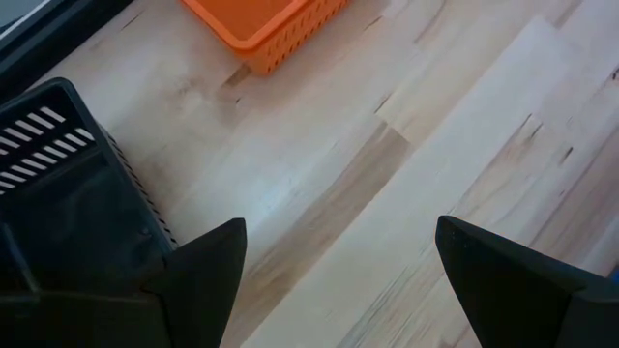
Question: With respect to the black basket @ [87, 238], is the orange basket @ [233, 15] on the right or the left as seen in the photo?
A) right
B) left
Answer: A)

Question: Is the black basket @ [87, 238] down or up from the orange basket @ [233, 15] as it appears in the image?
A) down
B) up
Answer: A)

